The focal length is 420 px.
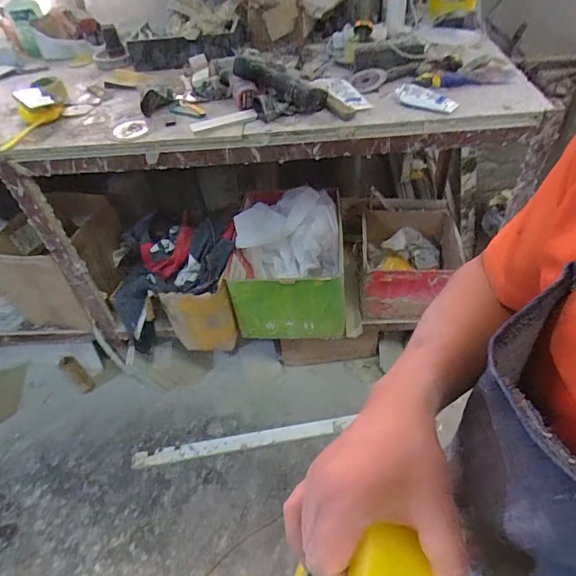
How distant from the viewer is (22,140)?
951 mm

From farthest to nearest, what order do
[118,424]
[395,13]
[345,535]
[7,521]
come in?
[118,424], [7,521], [395,13], [345,535]

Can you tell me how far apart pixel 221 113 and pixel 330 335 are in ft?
2.41

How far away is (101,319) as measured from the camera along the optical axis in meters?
1.43

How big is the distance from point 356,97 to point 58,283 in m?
1.04

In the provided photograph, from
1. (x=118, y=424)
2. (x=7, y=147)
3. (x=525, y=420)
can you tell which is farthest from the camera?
(x=118, y=424)

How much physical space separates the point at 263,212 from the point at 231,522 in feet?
3.17

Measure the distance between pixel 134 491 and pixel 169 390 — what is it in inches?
15.25

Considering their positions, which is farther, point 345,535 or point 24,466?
point 24,466

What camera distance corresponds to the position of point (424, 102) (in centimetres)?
89.7

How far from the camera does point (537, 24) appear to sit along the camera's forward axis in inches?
58.97

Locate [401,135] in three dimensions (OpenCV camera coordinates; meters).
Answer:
(0.235, -0.316, 0.870)

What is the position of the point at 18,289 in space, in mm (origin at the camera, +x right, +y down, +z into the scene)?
(-892, 5, 1389)

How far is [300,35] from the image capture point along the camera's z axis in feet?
3.85

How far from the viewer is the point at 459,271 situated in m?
0.43

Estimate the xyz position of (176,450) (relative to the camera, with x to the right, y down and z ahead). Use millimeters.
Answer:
(-385, 564, 1458)

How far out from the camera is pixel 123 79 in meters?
1.13

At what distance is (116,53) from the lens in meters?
1.18

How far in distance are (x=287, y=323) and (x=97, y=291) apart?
614mm

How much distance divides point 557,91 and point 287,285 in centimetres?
136.3

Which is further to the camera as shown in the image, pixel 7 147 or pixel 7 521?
pixel 7 521

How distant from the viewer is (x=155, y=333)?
1434 millimetres

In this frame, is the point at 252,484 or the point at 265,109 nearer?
the point at 265,109
